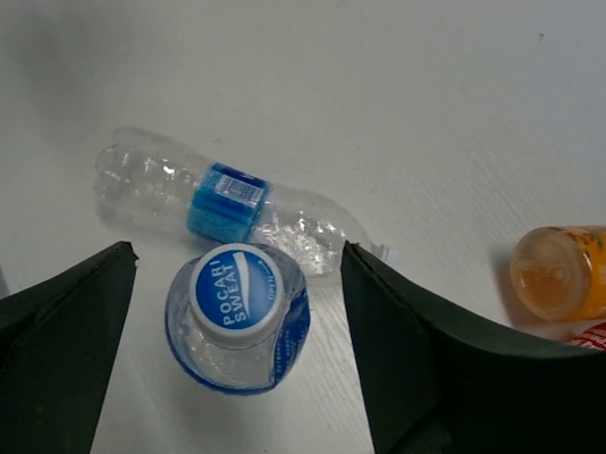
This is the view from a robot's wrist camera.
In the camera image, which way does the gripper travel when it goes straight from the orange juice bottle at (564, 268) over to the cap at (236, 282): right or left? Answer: left
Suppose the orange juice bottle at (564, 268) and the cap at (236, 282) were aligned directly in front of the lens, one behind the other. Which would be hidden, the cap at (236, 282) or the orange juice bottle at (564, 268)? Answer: the orange juice bottle
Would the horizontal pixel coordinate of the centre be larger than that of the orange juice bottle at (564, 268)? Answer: no
